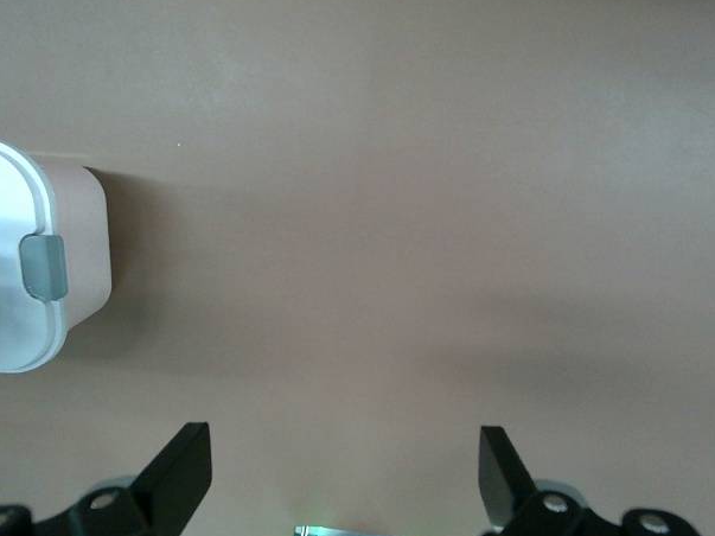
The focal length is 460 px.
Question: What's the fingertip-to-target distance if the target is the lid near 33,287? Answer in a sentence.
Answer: The lid near 33,287 sits 0.424 m from the gripper's fingertips.

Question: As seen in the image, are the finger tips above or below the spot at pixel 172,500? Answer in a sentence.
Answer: The finger tips appear above the spot at pixel 172,500 in the image.

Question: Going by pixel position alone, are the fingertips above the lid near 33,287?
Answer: No.

